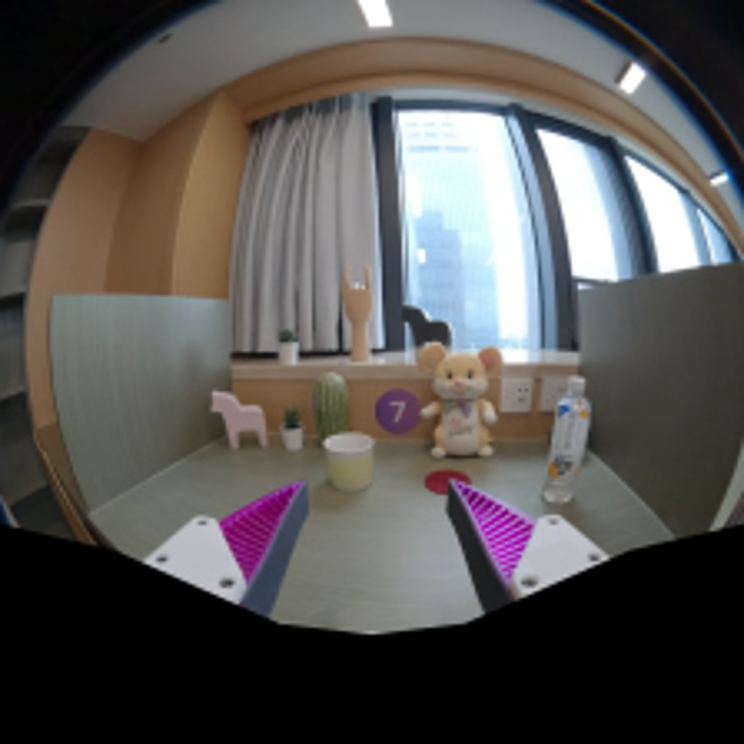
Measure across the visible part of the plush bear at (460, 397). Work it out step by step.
True size ≈ 21.8 cm
Endpoints: (460, 353), (460, 453)
Apparent size = 453 - 353 = 100 px
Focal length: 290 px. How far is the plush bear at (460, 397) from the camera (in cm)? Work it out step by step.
Distance from the camera = focal length · true size / apparent size = 290 · 21.8 / 100 = 63.2 cm
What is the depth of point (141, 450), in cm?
45.2
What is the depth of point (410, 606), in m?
0.23
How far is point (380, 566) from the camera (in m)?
0.31
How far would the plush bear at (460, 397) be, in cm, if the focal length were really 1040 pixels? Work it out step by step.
Distance from the camera = focal length · true size / apparent size = 1040 · 21.8 / 100 = 226.7 cm
